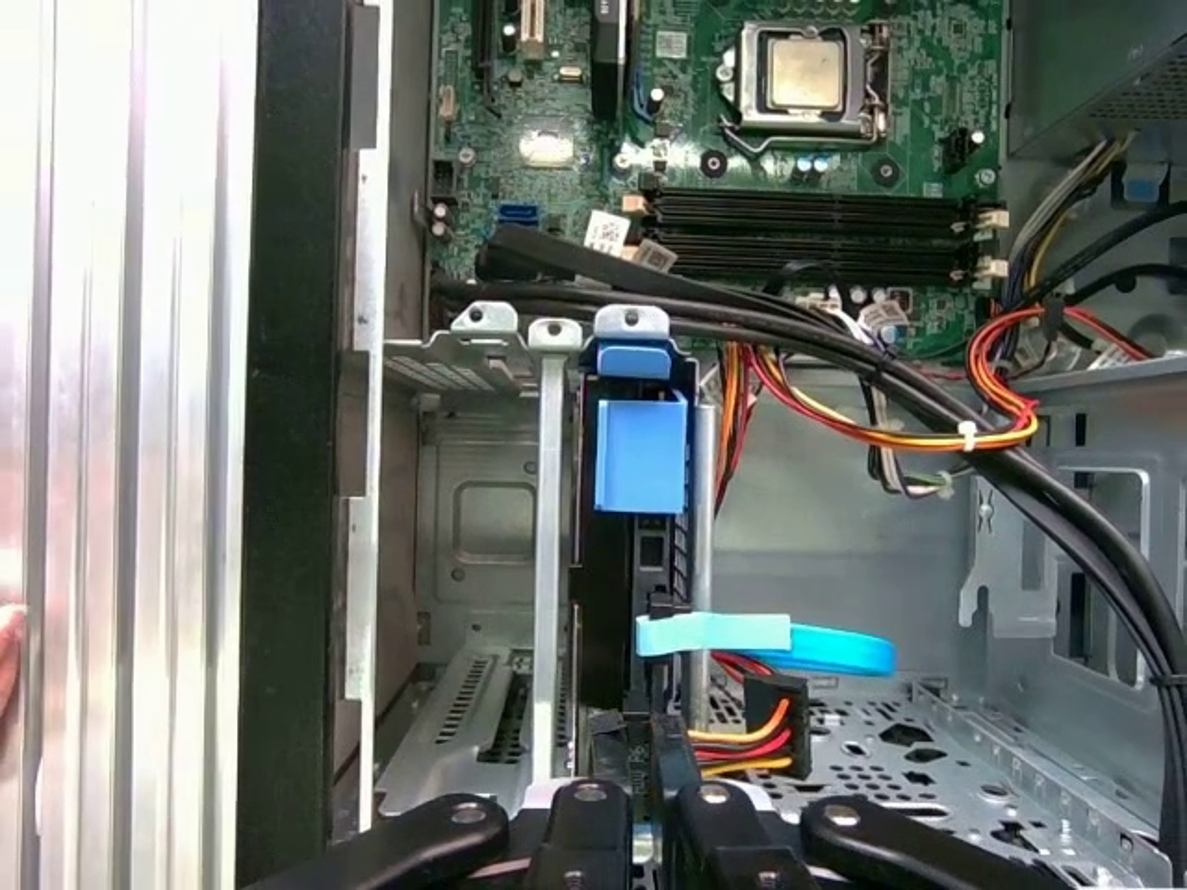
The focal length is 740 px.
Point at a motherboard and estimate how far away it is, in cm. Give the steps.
Location: (761, 134)
Edge pixels: (433, 178), (996, 178)
Apparent size = 996 − 433 = 563 px
Actual size ≈ 24.2 cm
Depth = focal length × actual size / apparent size = 740 × 24.2 / 563 = 31.8 cm
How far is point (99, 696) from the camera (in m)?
0.325
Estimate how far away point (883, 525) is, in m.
0.331
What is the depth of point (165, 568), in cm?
32.4
